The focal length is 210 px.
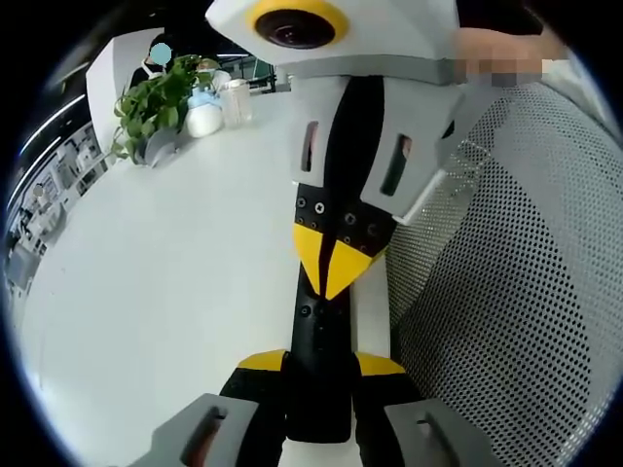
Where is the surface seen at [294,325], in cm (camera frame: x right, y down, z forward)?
(-1.9, 5.3, 13.6)

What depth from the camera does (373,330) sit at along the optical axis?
137 millimetres

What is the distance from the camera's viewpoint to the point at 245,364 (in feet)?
0.28

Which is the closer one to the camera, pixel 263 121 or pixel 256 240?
pixel 256 240

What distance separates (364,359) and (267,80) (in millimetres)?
2024

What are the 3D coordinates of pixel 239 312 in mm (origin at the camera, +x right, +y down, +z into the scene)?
(-63, 50, 146)

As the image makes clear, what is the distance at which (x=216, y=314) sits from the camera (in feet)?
0.47

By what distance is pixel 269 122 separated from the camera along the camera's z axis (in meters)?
0.48

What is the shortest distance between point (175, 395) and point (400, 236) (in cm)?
24.4

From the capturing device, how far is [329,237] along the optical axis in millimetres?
122

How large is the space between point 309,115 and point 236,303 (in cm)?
14.3

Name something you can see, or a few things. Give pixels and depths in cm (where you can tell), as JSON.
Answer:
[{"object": "white table", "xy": [174, 254], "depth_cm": 18.3}, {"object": "black remote control", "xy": [319, 331], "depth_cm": 12.9}, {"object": "potted plant", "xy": [155, 101]}]

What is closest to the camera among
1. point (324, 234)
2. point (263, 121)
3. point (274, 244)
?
point (324, 234)

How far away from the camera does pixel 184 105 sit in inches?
14.12

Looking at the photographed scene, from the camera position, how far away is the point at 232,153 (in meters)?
0.34

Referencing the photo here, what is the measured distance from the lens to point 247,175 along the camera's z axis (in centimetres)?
27.8

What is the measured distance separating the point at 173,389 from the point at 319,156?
0.19m

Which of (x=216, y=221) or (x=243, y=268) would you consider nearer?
(x=243, y=268)
